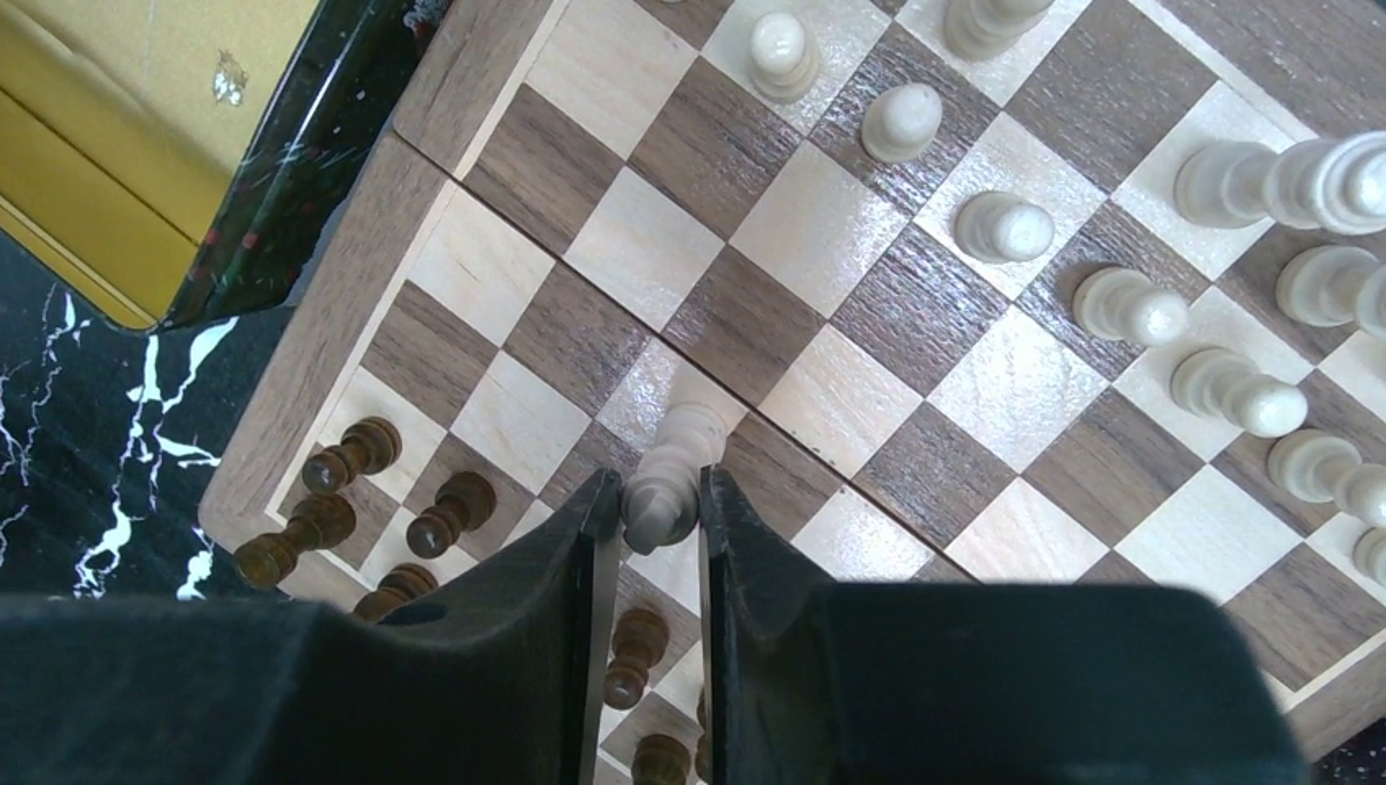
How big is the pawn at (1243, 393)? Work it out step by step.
Actual size ≈ 2.7 cm
Edge pixels: (1177, 369), (1304, 415)
Size in the image = √((1304 − 1177)² + (415 − 369)²) = 135 px
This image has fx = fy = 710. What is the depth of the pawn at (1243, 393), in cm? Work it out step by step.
Distance from the camera = focal length × actual size ÷ size in the image = 710 × 2.7 ÷ 135 = 14.2 cm
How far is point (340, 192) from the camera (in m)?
0.189
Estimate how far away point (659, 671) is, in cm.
20.8
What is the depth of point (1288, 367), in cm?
15.8
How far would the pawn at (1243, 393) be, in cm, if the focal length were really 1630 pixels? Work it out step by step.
Distance from the camera = focal length × actual size ÷ size in the image = 1630 × 2.7 ÷ 135 = 32.6 cm
